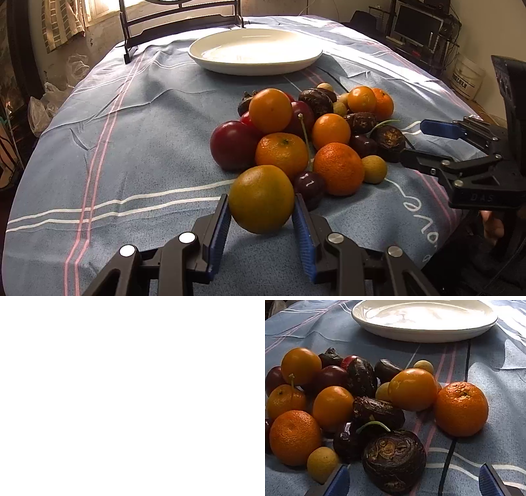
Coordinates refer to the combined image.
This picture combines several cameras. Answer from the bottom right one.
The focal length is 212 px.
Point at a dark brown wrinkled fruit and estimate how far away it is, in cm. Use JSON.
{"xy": [394, 461], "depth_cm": 13.0}
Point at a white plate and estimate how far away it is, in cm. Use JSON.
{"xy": [424, 329], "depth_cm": 25.2}
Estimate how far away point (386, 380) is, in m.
0.198
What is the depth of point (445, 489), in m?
0.130
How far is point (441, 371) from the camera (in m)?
0.248
